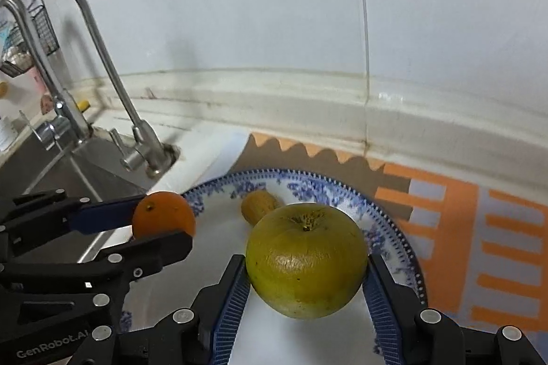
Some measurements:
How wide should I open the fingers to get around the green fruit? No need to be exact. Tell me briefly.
Measured across, the green fruit comes to 5 centimeters.
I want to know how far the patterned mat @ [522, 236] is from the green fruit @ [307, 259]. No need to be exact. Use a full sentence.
A string stretched from the patterned mat to the green fruit would measure 17 centimeters.
